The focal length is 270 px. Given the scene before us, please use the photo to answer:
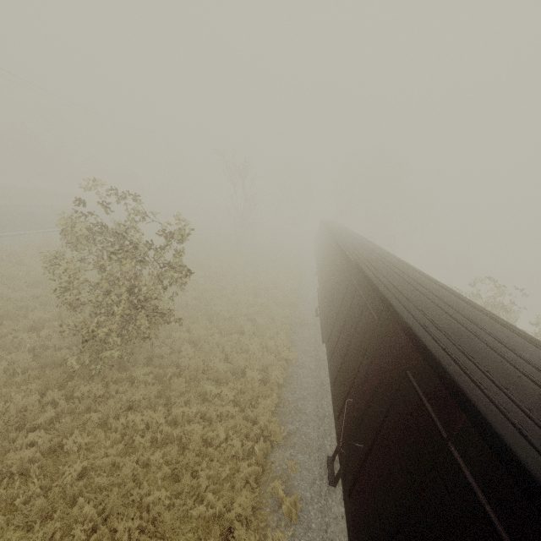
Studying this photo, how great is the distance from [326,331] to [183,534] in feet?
25.7

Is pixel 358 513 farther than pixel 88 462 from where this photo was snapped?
No

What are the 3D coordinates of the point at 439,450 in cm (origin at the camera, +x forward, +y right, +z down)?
(309, 194, 205)

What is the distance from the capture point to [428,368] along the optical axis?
12.5ft

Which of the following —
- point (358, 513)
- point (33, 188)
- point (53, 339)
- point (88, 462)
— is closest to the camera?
point (358, 513)

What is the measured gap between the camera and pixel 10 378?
7.91 m

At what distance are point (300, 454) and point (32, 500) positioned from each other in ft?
19.3

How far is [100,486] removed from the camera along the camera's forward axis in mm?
5969

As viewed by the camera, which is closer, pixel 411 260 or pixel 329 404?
pixel 329 404

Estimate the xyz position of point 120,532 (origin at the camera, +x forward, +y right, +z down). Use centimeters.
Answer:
(513, -285, 496)

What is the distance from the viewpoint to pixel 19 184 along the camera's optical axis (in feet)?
112

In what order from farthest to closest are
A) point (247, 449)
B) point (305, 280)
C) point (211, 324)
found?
point (305, 280) → point (211, 324) → point (247, 449)

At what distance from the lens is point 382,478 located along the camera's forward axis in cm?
414

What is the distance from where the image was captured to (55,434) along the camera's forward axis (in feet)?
21.1

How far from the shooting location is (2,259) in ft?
45.4

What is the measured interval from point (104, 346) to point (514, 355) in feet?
31.3

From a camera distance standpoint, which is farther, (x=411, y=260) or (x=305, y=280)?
(x=411, y=260)

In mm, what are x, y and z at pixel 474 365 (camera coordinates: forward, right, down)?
(3529, 2664, 1241)

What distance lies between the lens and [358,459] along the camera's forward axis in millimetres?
5105

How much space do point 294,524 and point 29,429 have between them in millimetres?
6617

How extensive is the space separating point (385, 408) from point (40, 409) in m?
8.34

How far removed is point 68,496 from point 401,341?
723cm
